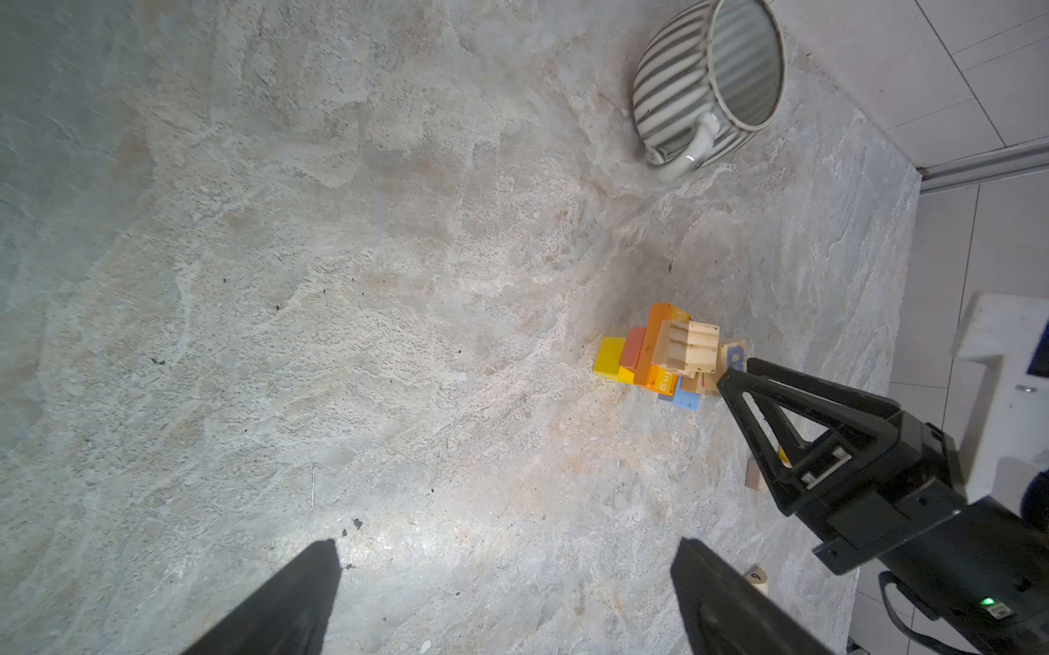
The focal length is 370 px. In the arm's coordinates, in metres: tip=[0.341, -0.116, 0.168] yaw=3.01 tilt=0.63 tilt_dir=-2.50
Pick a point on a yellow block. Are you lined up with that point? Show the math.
Yellow block: at (606, 367)
Where the gripper would land, going straight down: (387, 424)
Gap right in the picture ≈ 0.168 m
Gap up in the picture ≈ 0.028 m
Picture right, in the arm's axes = (cos(yaw), sin(yaw)) = (cos(3.01), sin(3.01)) = (-0.991, 0.131)
Picture up, in the arm's axes = (-sin(yaw), cos(yaw)) = (-0.131, -0.991)
Move = gap right × picture right + gap up × picture up = 0.168 × (-0.991, 0.131) + 0.028 × (-0.131, -0.991) = (-0.170, -0.006) m
Goal = tip + move = (0.341, -0.116) + (-0.170, -0.006) = (0.171, -0.122) m
Distance to move = √((-0.170)² + (-0.006)²) = 0.170 m
Lined up (within 0.02 m)? 0.170 ≥ 0.02, so no
